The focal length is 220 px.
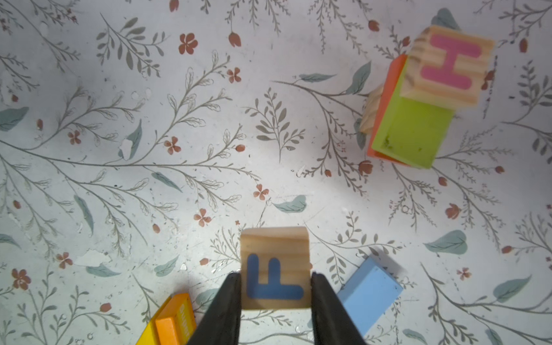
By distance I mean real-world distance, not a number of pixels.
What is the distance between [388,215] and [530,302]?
0.134 meters

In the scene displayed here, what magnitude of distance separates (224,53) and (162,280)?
0.627ft

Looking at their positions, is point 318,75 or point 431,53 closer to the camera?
point 431,53

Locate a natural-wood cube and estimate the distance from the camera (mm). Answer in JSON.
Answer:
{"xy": [275, 252], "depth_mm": 93}

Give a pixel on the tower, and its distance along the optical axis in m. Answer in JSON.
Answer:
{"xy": [409, 133], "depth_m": 0.114}

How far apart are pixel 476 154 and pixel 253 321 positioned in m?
0.226

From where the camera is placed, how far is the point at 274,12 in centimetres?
17.0

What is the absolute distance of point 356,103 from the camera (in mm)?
174

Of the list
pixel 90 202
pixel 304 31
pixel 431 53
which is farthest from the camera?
pixel 90 202

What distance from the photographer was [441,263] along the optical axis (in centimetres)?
18.3

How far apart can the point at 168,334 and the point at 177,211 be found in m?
0.085

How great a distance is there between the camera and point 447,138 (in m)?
0.173

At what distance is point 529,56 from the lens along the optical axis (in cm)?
16.3

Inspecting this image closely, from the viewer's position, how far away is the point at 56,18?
0.591ft

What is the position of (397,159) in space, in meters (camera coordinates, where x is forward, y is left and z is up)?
(0.121, -0.068, 0.007)

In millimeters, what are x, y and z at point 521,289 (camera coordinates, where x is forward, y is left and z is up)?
(182, -202, -89)

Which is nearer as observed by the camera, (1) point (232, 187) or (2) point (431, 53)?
(2) point (431, 53)

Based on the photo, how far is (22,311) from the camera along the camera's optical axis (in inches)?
8.20

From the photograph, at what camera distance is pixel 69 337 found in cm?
20.8
